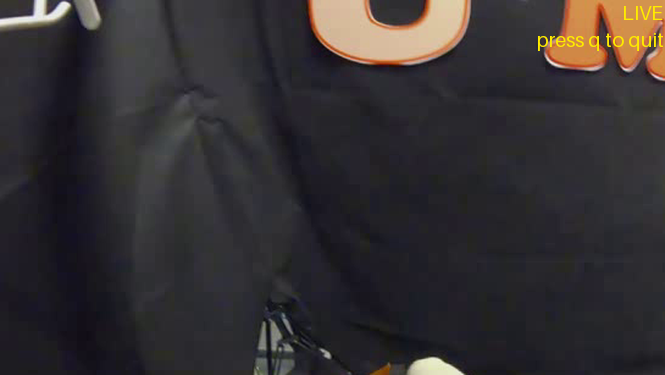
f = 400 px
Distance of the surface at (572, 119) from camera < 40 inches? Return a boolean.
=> True
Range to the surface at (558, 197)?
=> 25.8 inches.
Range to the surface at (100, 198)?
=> 21.5 inches.
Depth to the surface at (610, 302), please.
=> 28.5 inches.
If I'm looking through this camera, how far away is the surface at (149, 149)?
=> 24.2 inches.
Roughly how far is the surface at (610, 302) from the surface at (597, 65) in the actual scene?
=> 25.1 inches.
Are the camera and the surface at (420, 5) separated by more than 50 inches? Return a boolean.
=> False
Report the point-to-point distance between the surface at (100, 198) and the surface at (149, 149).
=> 5.0 inches.
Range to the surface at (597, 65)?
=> 20.2 inches.
